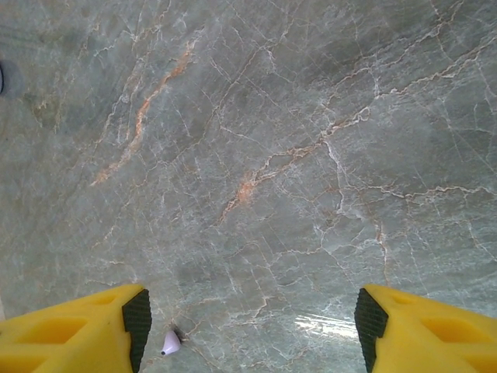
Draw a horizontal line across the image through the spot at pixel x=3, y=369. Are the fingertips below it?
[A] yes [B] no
B
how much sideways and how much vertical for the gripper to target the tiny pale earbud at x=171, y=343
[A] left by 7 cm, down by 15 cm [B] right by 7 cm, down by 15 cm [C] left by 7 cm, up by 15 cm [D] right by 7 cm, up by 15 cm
A
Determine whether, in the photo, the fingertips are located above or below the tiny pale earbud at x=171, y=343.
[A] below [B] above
B
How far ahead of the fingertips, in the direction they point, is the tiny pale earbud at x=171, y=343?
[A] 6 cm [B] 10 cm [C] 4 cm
B
